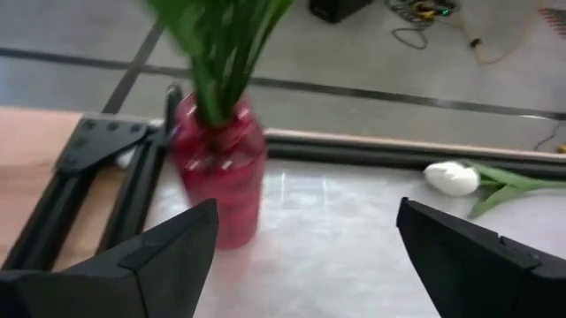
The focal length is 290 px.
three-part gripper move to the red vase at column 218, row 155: Left: 4.3 cm, up: 1.1 cm, forward: 3.5 cm.
